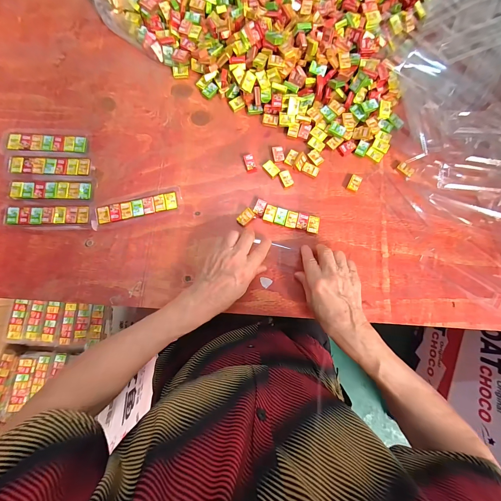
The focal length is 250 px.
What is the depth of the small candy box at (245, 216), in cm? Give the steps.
Endpoints: (238, 224), (252, 210)
Real size ≈ 3.0 cm
Size in pixels = √((252 − 238)² + (224 − 210)²) = 20 px
Distance from the camera = focal length × real size ÷ size in pixels = 250 × 3.0 ÷ 20 = 37.5 cm
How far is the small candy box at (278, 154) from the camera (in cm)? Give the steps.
Endpoints: (278, 146), (278, 162)
Real size ≈ 2.7 cm
Size in pixels = 162 − 146 = 16 px
Distance from the camera = focal length × real size ÷ size in pixels = 250 × 2.7 ÷ 16 = 42.2 cm
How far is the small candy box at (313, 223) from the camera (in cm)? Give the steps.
Endpoints: (314, 216), (311, 233)
Real size ≈ 2.7 cm
Size in pixels = √((314 − 311)² + (233 − 216)²) = 17 px
Distance from the camera = focal length × real size ÷ size in pixels = 250 × 2.7 ÷ 17 = 39.7 cm
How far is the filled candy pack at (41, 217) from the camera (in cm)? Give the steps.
Endpoints: (4, 216), (89, 215)
Real size ≈ 12.7 cm
Size in pixels = √((89 − 4)² + (216 − 215)²) = 85 px
Distance from the camera = focal length × real size ÷ size in pixels = 250 × 12.7 ÷ 85 = 37.4 cm
